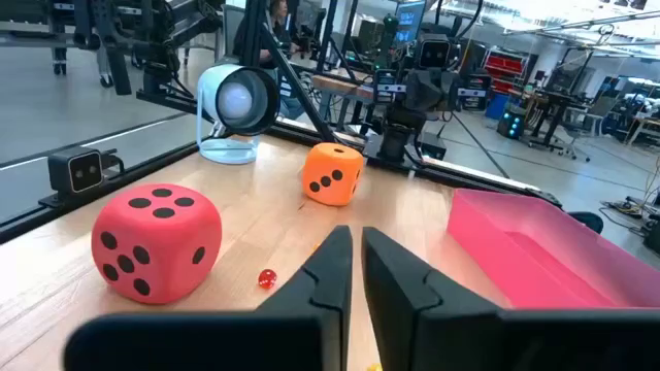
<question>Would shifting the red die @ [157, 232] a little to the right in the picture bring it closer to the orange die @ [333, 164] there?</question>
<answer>yes</answer>
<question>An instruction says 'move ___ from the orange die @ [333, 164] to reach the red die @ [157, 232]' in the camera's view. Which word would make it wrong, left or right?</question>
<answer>right</answer>
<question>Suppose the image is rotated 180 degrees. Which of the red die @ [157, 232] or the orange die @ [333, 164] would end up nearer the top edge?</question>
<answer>the red die</answer>
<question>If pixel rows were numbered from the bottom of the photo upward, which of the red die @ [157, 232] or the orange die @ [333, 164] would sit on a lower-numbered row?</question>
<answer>the red die</answer>
